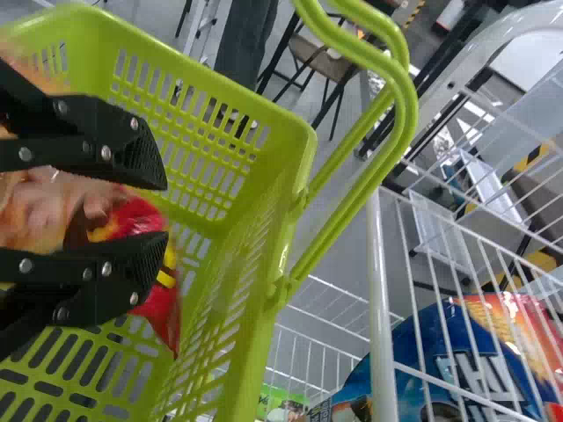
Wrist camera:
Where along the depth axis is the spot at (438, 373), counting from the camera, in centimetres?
29.1 cm

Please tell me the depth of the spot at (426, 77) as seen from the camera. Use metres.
2.070 m

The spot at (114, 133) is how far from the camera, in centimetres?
13.0 cm

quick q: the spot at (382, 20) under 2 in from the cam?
No

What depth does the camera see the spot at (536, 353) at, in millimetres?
284 mm

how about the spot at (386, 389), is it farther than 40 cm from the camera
No

